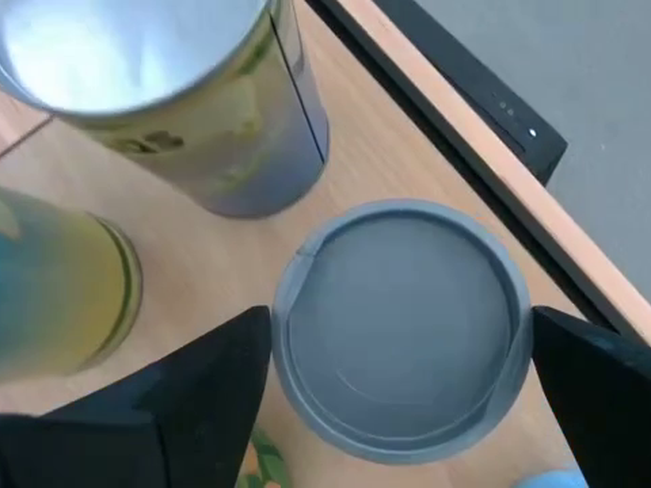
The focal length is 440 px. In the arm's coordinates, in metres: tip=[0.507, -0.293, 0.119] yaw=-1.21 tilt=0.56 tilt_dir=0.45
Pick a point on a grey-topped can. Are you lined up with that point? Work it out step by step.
Grey-topped can: pixel (400, 326)
Where the gripper would land: (407, 321)
Error right in the picture ≈ -0.001 m
Error up in the picture ≈ -0.001 m
Picture right, in the arm's axes = (cos(yaw), sin(yaw)) = (cos(-1.21), sin(-1.21)) = (0.353, -0.936)
Picture up, in the arm's axes = (-sin(yaw), cos(yaw)) = (0.936, 0.353)
Move = error right · picture right + error up · picture up = -0.001 · (0.353, -0.936) + (-0.001) · (0.936, 0.353) = (-0.001, 0.001) m
Goal = tip + move = (0.507, -0.293) + (-0.001, 0.001) = (0.506, -0.292) m
Length of the move = √((-0.001)² + 0.001²) = 0.001 m
Lined up (within 0.02 m)? 0.001 < 0.02, so yes
